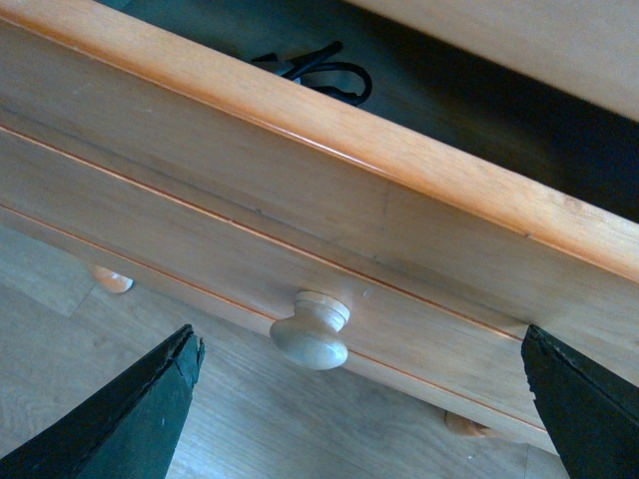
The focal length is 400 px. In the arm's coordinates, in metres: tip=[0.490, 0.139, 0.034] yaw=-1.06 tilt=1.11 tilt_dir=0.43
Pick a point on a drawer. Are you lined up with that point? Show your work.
Drawer: at (158, 155)
Going straight down, the gripper lands at: (343, 345)
Gap right in the picture: about -0.047 m
Gap up in the picture: about 0.024 m
Picture right, in the arm's axes = (cos(yaw), sin(yaw)) = (cos(-1.06), sin(-1.06)) = (0.489, -0.872)
Picture up, in the arm's axes = (-sin(yaw), cos(yaw)) = (0.872, 0.489)
Move = gap right * picture right + gap up * picture up = -0.047 * (0.489, -0.872) + 0.024 * (0.872, 0.489) = (-0.002, 0.053) m
Goal = tip + move = (0.490, 0.139) + (-0.002, 0.053) = (0.488, 0.192) m
Length of the move = sqrt((-0.002)^2 + 0.053^2) = 0.053 m
Lined up (within 0.02 m)? 0.053 >= 0.02, so no
